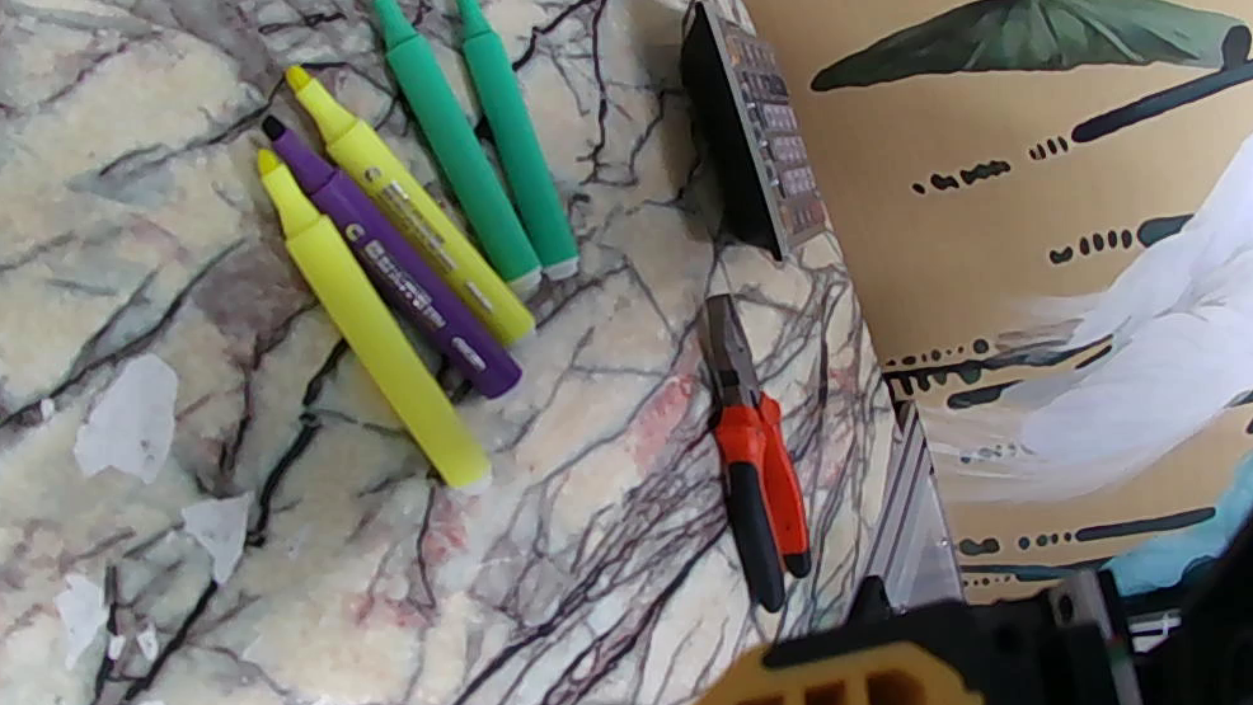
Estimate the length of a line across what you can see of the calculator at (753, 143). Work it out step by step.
True span ≈ 13.3 cm
Edge pixels: (711, 5), (788, 256)
Apparent span = √((788 - 711)² + (256 - 5)²) = 263 px
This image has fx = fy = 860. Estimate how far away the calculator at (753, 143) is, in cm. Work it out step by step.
Depth = focal length · true span / apparent span = 860 · 13.3 / 263 = 43.5 cm
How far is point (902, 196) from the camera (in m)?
0.651
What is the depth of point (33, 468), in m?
0.155
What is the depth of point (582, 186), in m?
0.360
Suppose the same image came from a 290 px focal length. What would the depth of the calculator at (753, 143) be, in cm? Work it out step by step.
Depth = focal length · true span / apparent span = 290 · 13.3 / 263 = 14.7 cm
